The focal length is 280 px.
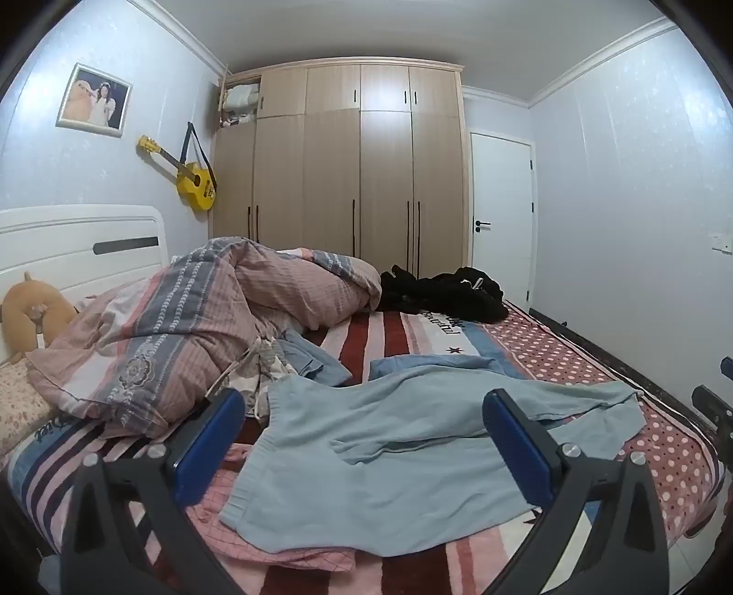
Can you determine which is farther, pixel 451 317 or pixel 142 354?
pixel 451 317

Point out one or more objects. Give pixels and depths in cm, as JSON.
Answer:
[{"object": "crumpled duvet", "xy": [183, 320], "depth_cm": 53.9}]

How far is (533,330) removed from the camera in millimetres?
959

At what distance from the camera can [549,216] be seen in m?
2.326

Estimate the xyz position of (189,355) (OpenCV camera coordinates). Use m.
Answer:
(-0.369, 0.101, 0.507)

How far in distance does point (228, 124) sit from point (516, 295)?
132.81 inches

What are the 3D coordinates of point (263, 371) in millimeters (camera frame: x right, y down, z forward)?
(-231, 148, 608)

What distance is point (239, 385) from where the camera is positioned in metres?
0.578

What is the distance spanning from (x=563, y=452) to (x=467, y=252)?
2276 millimetres

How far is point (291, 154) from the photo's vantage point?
192.4cm

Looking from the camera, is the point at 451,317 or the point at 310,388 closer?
the point at 310,388

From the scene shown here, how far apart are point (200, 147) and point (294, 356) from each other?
2.136m

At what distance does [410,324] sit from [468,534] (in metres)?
0.847

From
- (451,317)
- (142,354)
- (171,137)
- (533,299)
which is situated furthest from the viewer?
(533,299)

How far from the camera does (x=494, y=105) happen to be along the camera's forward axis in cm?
221.5

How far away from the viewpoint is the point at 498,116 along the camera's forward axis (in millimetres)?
2251

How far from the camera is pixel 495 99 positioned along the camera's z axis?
7.177 feet

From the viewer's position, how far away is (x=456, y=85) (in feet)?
5.700
